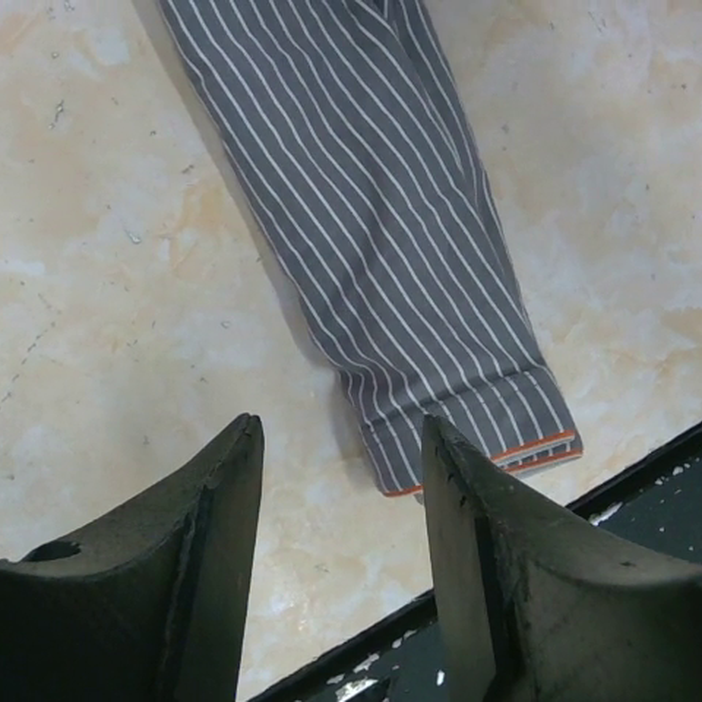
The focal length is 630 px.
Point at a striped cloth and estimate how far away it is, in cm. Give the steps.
Position in the image: (319, 73)
Endpoints: (280, 263), (488, 180)
Size in pixels = √((488 - 280)² + (263 - 180)²) = 224 px
Actual size ≈ 8.7 cm
Depth = focal length · actual size / size in pixels = 630 · 8.7 / 224 = 24.5 cm
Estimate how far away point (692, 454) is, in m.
0.29
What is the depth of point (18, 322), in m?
0.23
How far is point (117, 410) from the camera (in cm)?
23.4
